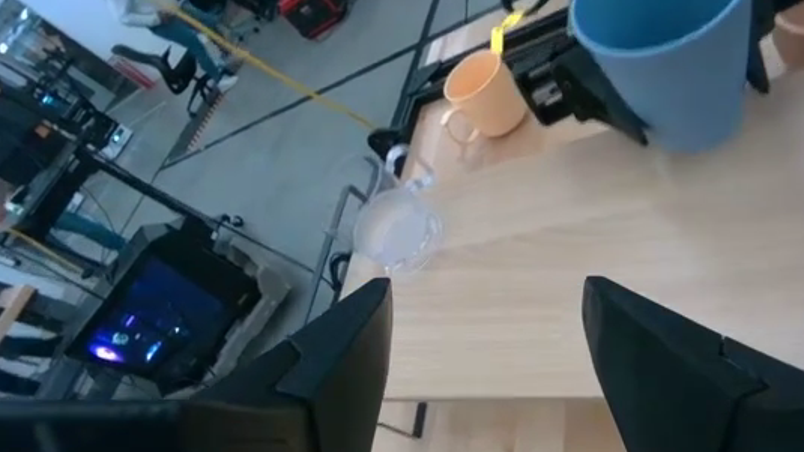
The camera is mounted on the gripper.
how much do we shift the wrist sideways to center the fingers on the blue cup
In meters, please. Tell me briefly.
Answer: Estimate: 0.108 metres right.
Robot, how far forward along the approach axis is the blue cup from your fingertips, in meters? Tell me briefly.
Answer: About 0.195 metres, forward only.
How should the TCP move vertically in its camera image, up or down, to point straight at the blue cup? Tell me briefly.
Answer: Up.
